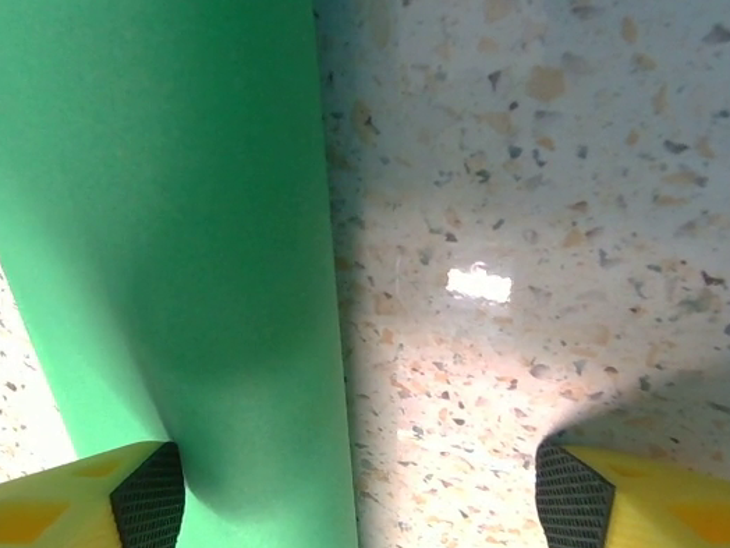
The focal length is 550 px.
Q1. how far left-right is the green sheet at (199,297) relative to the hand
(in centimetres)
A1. Left 2.5 centimetres

